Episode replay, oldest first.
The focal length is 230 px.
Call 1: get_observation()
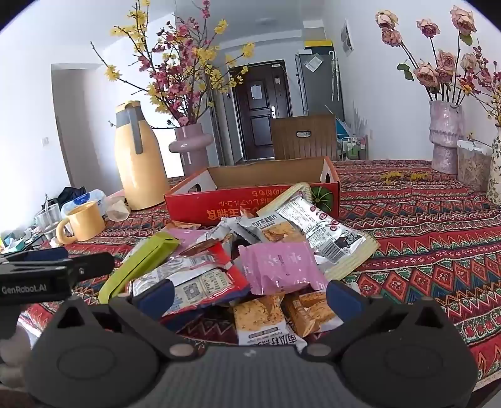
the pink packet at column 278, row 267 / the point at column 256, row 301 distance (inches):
1.9
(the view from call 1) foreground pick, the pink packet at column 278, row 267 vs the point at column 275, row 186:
pink packet at column 278, row 267
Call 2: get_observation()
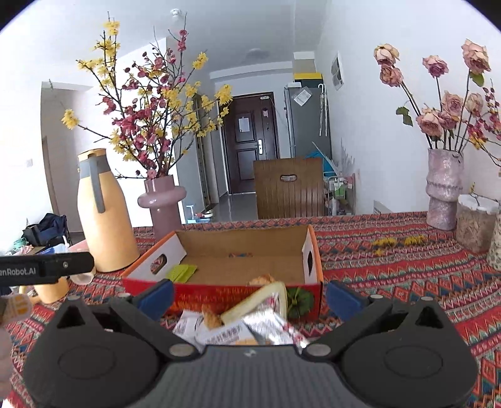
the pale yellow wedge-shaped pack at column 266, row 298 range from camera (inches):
11.2
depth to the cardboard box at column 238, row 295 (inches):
12.3
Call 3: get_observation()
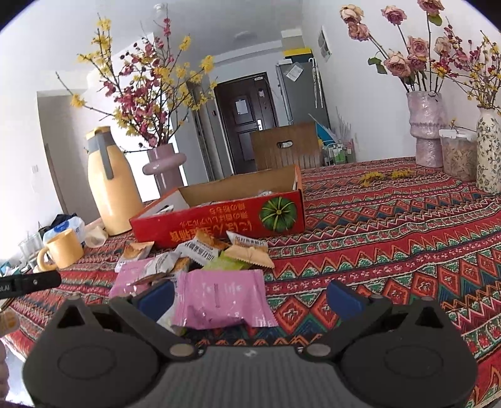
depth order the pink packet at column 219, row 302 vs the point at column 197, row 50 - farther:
point at column 197, row 50
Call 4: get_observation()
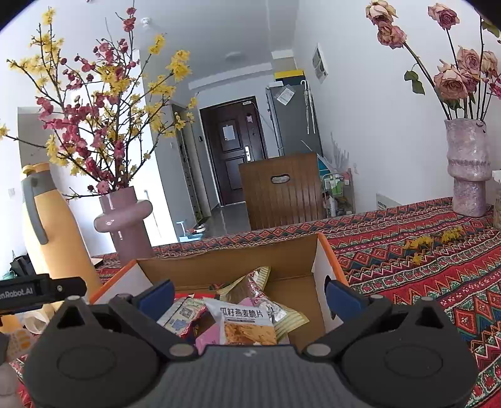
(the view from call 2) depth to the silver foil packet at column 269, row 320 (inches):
10.1
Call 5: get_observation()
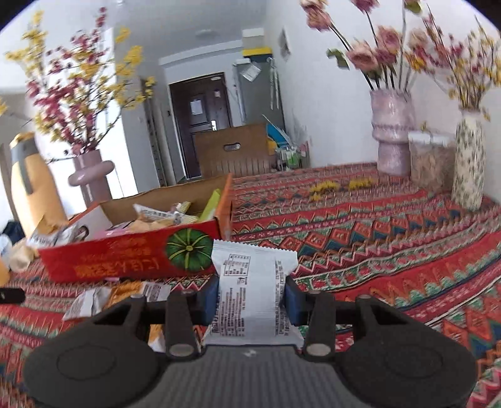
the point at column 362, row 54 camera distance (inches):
13.6
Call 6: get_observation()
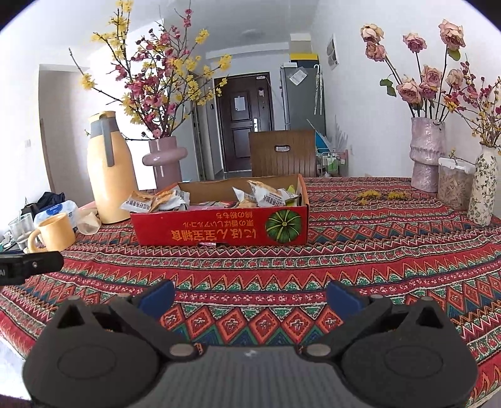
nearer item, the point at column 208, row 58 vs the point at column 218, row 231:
point at column 218, row 231
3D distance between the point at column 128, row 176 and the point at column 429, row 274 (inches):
27.5
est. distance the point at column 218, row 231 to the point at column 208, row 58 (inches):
182.9
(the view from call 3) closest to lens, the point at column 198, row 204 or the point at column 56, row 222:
point at column 198, row 204
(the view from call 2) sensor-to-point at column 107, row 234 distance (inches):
19.3
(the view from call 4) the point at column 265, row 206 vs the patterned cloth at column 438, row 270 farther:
point at column 265, row 206
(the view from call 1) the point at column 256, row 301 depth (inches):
8.2
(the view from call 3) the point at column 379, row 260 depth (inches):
9.8
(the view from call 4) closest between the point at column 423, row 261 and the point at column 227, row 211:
point at column 423, row 261
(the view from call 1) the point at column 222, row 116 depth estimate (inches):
150.4
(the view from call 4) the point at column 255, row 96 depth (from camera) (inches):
156.4
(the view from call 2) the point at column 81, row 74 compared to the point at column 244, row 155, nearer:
point at column 81, row 74
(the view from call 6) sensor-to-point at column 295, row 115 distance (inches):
113.4
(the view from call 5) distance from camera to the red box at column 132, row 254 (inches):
10.2
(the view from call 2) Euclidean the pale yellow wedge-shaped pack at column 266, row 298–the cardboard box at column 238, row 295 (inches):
1.8
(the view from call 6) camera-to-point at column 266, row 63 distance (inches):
147.1
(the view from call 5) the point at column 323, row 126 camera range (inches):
57.8
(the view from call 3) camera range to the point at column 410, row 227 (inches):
11.3
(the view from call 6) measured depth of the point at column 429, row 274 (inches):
10.1
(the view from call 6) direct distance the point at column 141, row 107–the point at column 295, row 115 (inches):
109.8
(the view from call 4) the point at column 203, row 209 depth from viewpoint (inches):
151.6
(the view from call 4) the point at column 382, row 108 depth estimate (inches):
39.2
